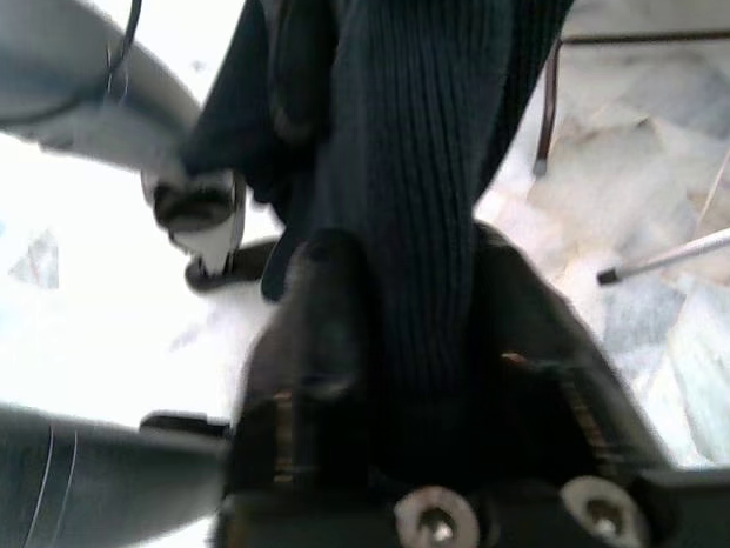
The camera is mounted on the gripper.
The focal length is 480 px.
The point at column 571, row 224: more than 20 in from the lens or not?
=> Yes
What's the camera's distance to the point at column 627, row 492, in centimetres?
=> About 6.2 cm
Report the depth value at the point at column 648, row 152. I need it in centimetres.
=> About 92.0 cm
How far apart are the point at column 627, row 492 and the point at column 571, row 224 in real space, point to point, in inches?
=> About 35.0 in
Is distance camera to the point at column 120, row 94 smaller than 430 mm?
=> Yes
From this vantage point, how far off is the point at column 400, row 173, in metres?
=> About 0.063 m
